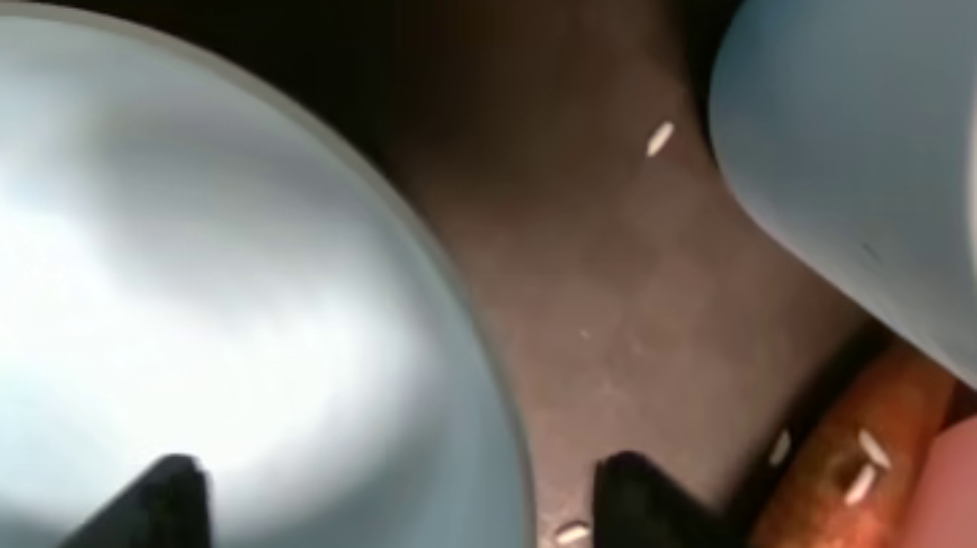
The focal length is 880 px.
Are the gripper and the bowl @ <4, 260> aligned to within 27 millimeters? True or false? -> False
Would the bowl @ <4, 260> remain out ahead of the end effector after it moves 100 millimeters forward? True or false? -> False
